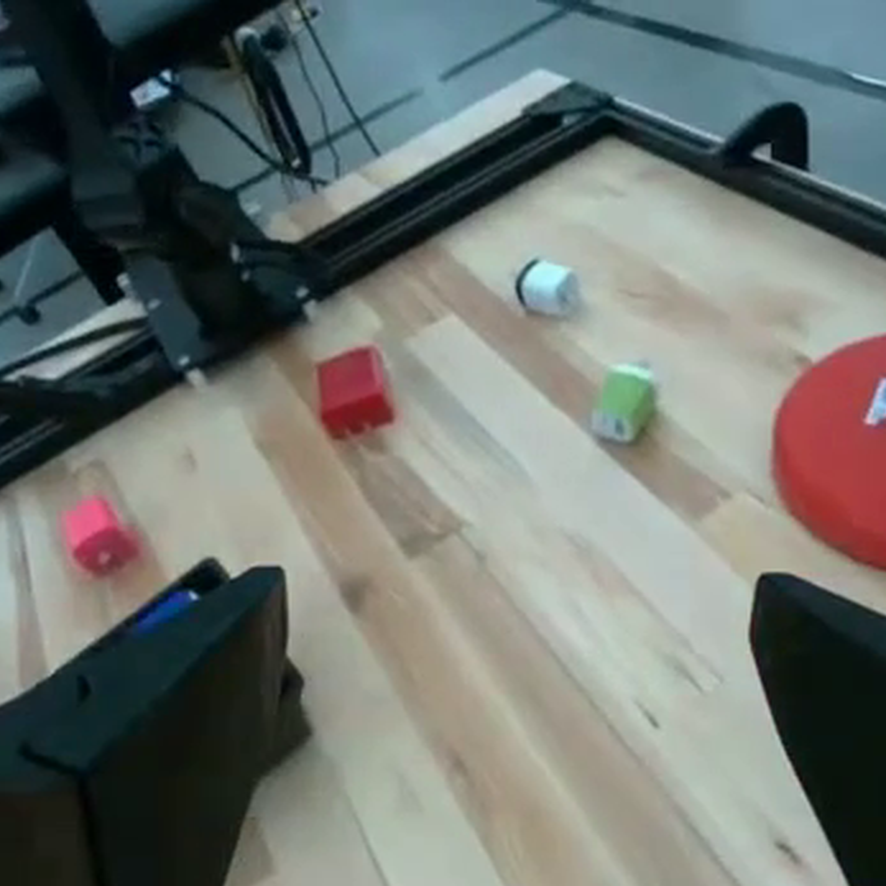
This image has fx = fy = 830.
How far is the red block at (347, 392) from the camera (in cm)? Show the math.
Real span ~ 4.6 cm
Opposite edges: (321, 399), (385, 384)
Span in the image = sqrt((385 - 321)**2 + (399 - 384)**2) = 66 px
Depth = focal length * real span / span in the image = 830 * 4.6 / 66 = 57.8 cm
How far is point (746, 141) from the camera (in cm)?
61.6
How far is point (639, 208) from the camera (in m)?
0.648
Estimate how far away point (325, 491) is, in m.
0.538
